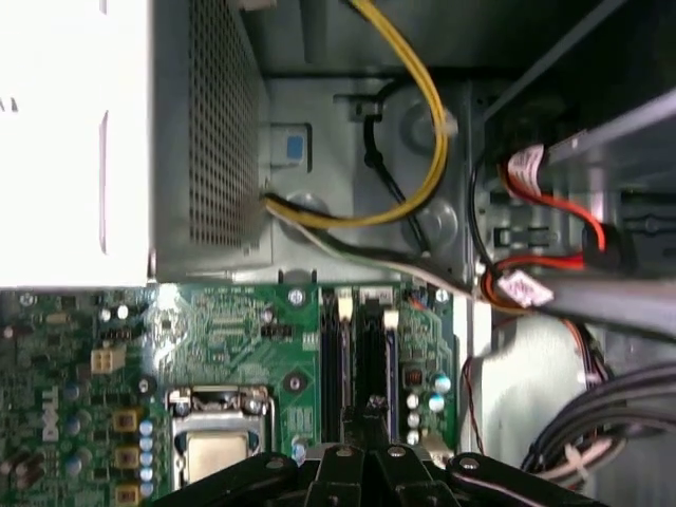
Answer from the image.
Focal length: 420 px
viewer distance to the spot at pixel <590, 358>: 17.6cm
the spot at pixel <313, 410> depth (from camera): 21.1cm
distant one of the spot at pixel <51, 105>, the spot at pixel <265, 42>: the spot at pixel <265, 42>
depth reading for the spot at pixel <429, 437>: 20.3cm
the spot at pixel <19, 144> z distance from camera: 6.6cm
depth at the spot at pixel <211, 438>: 20.2cm
Euclidean distance the spot at pixel <590, 358> to the spot at pixel <265, 42>: 19.6cm
